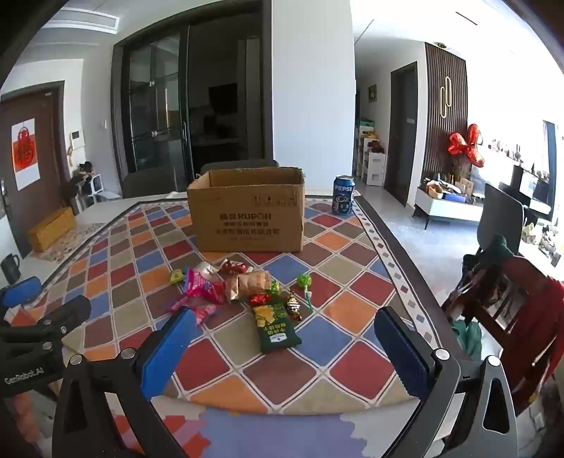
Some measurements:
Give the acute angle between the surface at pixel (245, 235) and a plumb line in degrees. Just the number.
5
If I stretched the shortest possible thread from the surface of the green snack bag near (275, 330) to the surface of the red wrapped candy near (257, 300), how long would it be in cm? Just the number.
1.3
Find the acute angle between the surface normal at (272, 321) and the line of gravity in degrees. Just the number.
4
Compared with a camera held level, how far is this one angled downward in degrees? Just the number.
27
